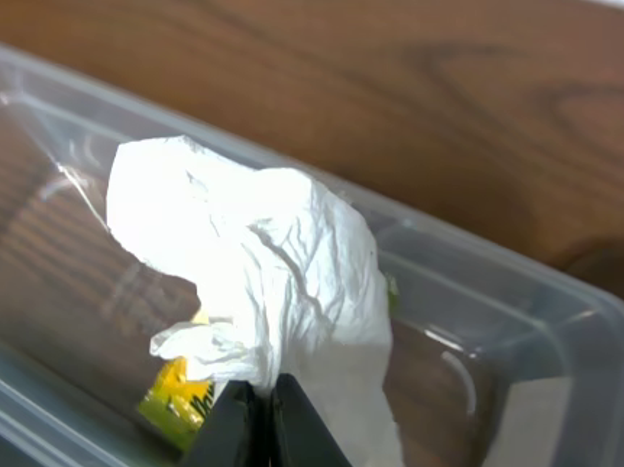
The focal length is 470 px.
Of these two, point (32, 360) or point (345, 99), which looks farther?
point (345, 99)

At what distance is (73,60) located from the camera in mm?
331

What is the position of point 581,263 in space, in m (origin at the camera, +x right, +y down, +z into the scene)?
(0.147, 0.017, 0.275)

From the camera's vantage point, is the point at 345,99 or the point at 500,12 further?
the point at 500,12

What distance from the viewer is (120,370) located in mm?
242

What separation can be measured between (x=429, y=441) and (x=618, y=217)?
169 mm

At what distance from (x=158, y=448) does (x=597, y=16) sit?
0.40 metres

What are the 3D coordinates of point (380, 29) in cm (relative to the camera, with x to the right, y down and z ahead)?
(4.8, -14.7, 34.5)

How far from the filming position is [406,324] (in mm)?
257

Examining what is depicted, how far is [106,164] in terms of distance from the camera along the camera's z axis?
272 millimetres

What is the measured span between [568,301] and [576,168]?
15.8 centimetres

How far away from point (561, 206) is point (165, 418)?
0.820 feet

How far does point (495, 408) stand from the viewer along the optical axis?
23.9 cm

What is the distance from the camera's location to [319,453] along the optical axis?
6.4 centimetres

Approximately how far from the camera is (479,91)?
0.32 m

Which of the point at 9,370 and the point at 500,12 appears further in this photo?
the point at 500,12

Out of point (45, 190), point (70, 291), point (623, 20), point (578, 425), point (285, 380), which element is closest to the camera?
point (285, 380)

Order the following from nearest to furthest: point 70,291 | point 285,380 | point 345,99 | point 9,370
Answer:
point 285,380
point 9,370
point 70,291
point 345,99

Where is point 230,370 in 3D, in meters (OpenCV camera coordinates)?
(-0.015, 0.025, 0.086)

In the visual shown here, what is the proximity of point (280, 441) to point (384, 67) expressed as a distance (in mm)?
302

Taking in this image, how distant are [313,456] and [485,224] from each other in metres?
0.24

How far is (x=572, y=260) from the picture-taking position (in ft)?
0.91

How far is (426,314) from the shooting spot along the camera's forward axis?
0.801ft
